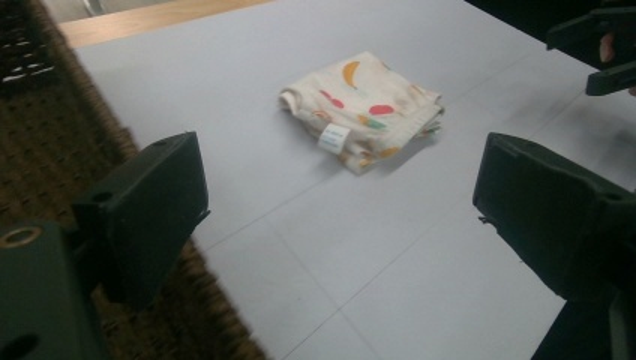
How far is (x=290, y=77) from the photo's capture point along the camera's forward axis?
378mm

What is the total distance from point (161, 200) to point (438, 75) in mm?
420

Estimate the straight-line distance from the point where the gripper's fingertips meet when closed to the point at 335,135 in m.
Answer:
0.18

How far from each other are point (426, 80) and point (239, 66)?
9.12 inches

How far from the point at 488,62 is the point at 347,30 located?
0.21m

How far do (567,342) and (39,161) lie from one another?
0.42 m

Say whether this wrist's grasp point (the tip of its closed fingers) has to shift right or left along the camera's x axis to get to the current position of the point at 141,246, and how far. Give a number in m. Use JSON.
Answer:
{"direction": "left", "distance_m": 0.043}

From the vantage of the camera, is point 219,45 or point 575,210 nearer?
point 575,210

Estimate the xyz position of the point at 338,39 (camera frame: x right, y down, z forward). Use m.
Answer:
(0.027, -0.191, 0.441)

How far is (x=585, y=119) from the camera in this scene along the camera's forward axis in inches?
16.07

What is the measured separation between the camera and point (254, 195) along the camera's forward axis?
0.892ft

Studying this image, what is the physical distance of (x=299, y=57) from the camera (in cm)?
40.4

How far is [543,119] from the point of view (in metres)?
0.40

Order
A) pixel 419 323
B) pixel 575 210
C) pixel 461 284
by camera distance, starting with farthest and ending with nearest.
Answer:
pixel 461 284, pixel 419 323, pixel 575 210

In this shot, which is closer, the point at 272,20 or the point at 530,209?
the point at 530,209

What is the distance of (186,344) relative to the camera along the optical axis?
7.71 inches

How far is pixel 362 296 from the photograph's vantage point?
0.23m

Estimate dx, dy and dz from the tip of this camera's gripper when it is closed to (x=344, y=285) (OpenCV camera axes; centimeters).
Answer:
(1.4, 8.1, 12.8)

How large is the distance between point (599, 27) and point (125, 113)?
478 millimetres

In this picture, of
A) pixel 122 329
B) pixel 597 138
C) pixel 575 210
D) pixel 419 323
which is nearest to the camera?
pixel 575 210

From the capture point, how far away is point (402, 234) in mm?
270

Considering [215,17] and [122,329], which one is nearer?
[122,329]

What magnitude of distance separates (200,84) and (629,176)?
1.572ft

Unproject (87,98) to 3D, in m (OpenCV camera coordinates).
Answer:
(-0.117, -0.042, 0.164)

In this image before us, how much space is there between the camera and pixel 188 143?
0.09m

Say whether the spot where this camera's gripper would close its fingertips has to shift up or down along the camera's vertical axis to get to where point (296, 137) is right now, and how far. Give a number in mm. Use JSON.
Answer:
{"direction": "up", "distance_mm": 38}

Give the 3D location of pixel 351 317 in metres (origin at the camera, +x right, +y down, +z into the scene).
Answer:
(0.023, 0.094, 0.222)
